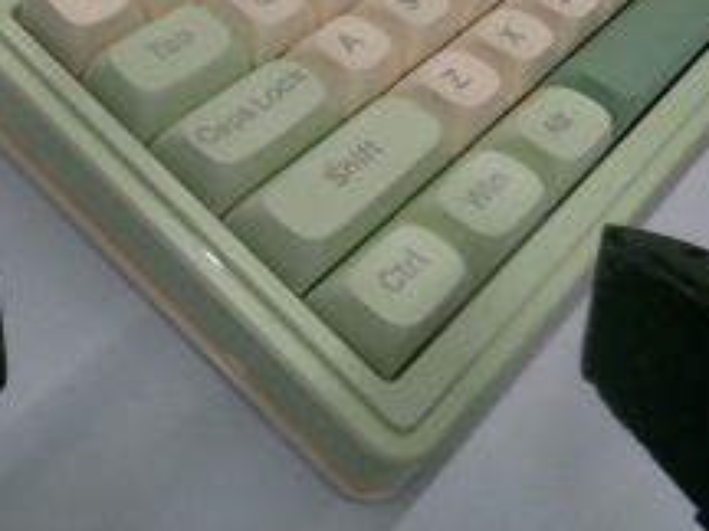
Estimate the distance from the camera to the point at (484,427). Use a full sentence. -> The range from the camera to the point at (484,427) is 5.3 inches.
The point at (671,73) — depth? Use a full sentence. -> From the viewpoint of this photo, the point at (671,73) is 6.2 inches away.
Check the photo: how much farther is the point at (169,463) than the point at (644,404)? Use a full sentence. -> The front-to-back separation from the point at (644,404) back to the point at (169,463) is 1.0 inches.
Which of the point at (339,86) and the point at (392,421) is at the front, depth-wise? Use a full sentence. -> For the point at (339,86) versus the point at (392,421), closer to the camera is the point at (392,421).
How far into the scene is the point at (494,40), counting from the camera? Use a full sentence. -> The point at (494,40) has a depth from the camera of 5.7 inches.
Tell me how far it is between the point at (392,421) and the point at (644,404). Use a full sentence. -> The distance separating the point at (392,421) and the point at (644,404) is roughly 1.3 inches.
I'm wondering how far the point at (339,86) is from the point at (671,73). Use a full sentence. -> In the real scene, the point at (671,73) and the point at (339,86) are separated by 2.9 inches, point to point.
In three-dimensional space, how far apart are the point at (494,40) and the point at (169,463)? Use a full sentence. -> The segment joining the point at (494,40) and the point at (169,463) has a length of 4.0 inches.
